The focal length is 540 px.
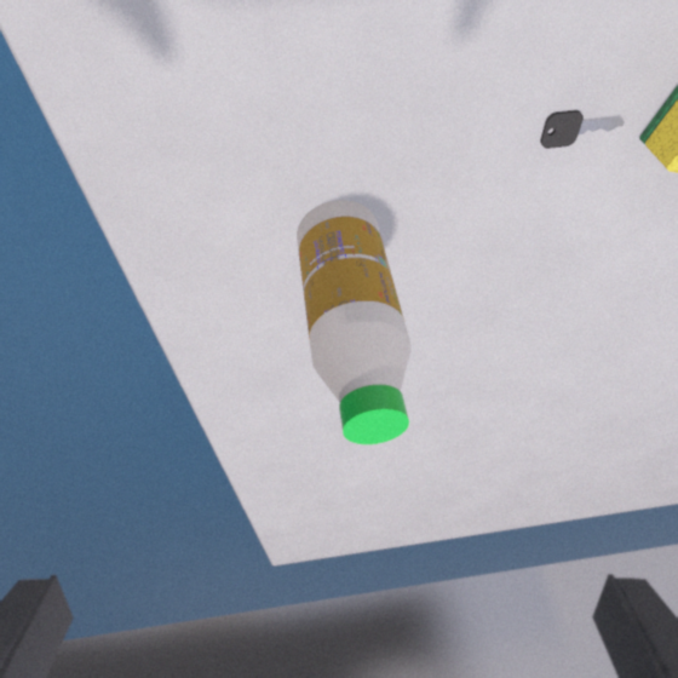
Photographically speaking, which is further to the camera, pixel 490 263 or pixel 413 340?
pixel 413 340

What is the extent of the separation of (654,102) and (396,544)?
647 millimetres

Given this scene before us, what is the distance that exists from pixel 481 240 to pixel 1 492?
2594 millimetres

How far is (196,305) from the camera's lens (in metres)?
0.352

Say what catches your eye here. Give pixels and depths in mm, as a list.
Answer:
- bottle (355, 320): 245 mm
- key (573, 127): 284 mm

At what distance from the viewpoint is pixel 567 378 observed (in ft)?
1.583

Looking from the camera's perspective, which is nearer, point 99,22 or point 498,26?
point 99,22

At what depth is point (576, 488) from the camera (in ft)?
2.275

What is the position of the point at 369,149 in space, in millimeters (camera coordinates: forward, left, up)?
(281, -16, 99)

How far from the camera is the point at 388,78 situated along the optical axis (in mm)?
254

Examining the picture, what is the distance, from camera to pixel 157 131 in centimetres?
25.9

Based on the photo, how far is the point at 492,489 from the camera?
65.9 cm

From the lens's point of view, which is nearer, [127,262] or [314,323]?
[314,323]

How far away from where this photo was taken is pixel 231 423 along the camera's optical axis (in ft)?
1.532

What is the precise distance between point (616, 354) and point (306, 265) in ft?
1.035

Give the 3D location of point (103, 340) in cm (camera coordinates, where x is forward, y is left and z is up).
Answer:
(166.4, 73.0, -0.6)

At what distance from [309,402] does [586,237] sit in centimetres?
24.7

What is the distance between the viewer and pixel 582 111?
0.921ft
